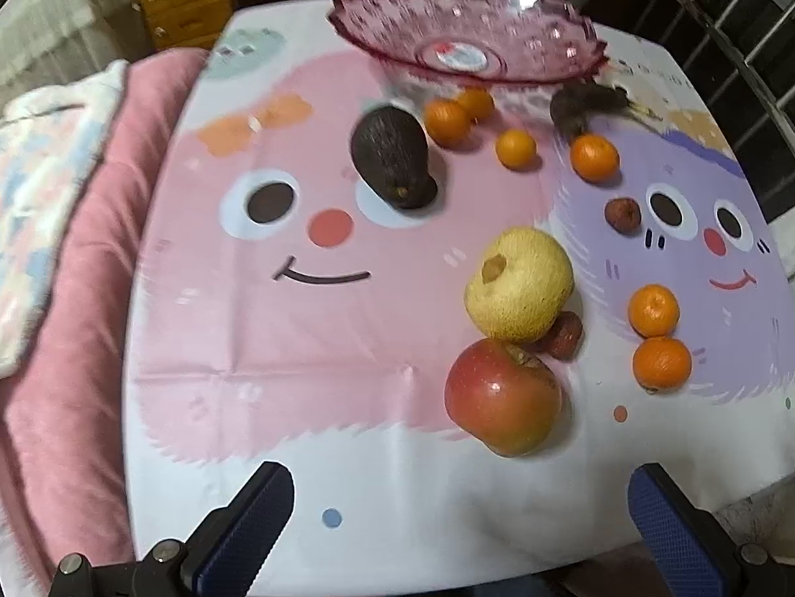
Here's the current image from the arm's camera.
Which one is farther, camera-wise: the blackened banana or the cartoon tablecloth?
I'd go with the blackened banana.
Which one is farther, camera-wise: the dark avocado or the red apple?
I'd go with the dark avocado.
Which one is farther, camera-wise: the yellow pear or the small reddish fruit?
I'd go with the small reddish fruit.
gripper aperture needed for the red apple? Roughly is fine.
Approximately 7 cm.
